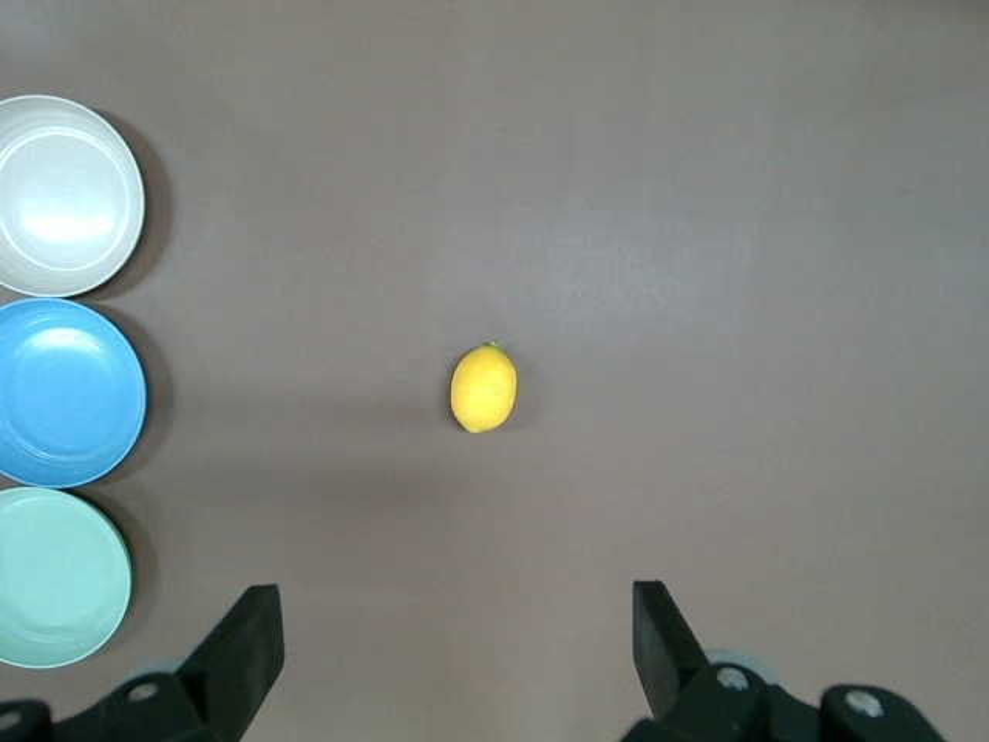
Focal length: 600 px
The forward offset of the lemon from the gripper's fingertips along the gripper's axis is 41.3 centimeters.
